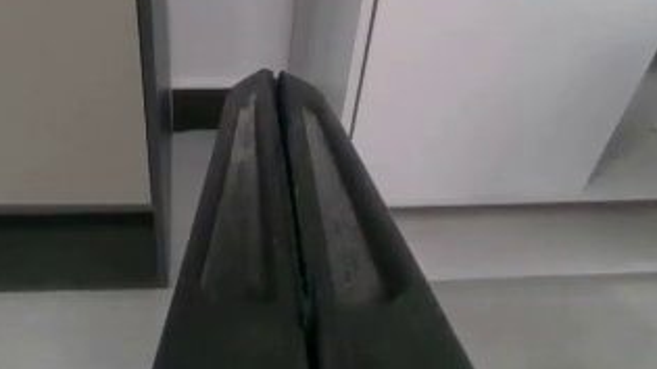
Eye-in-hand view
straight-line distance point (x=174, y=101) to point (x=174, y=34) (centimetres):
11
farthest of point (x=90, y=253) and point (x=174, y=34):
point (x=174, y=34)
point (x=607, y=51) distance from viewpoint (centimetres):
66
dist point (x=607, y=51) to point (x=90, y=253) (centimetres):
58
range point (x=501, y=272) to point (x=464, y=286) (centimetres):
5
